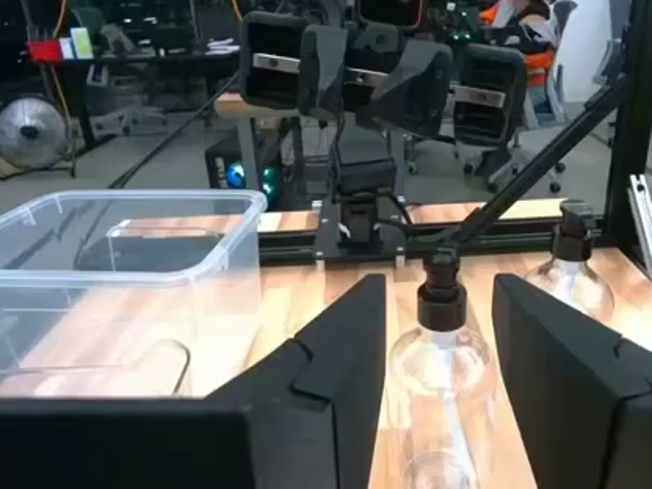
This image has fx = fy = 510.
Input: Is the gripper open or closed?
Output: The gripper is open, with a gap between its two black fingers.
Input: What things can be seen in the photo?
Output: Clear plastic bin, clear bottles with black tops, black gripper fingers, wooden tabletop, black frame, robot arm parts, fan, office chairs.
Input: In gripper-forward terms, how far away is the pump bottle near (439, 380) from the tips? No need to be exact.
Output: 16 cm
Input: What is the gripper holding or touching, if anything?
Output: The gripper doesn't appear to be holding anything, though a clear bottle with a black top stands between its fingers.
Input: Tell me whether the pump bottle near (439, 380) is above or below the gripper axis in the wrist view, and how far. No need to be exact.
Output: 15 cm down
